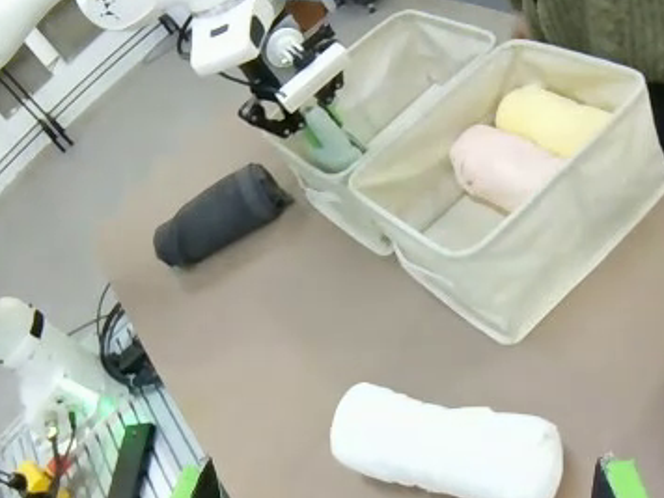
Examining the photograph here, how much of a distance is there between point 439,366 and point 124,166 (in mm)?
3062

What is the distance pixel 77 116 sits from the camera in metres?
4.369

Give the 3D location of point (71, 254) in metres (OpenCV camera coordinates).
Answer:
(-1.278, 0.014, 3.173)

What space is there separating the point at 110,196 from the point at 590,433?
10.161 ft

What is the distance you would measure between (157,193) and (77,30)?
139.65 inches

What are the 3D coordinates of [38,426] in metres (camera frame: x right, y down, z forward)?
(-0.537, 0.309, 1.122)

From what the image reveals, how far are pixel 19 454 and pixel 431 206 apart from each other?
0.936m

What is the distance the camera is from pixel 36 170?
13.668 feet

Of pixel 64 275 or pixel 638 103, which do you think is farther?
pixel 64 275

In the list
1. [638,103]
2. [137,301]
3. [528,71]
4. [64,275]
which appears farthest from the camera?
[64,275]

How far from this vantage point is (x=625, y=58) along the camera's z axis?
0.703m

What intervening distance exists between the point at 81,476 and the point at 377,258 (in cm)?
66.9

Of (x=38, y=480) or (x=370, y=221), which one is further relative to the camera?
(x=38, y=480)

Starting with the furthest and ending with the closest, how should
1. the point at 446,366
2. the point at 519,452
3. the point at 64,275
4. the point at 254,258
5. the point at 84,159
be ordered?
the point at 84,159, the point at 64,275, the point at 254,258, the point at 446,366, the point at 519,452

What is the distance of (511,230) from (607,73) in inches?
8.92

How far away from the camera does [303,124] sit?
0.734 m

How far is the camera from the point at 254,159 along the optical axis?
44.82 inches

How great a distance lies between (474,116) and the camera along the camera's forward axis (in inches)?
31.23

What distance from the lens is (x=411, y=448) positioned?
1.883ft

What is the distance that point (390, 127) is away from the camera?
1002 mm

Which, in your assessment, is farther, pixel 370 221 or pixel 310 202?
pixel 310 202

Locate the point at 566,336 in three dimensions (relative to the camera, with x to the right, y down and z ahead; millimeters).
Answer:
(233, 86, 646)

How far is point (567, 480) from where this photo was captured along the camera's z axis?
1.818 ft
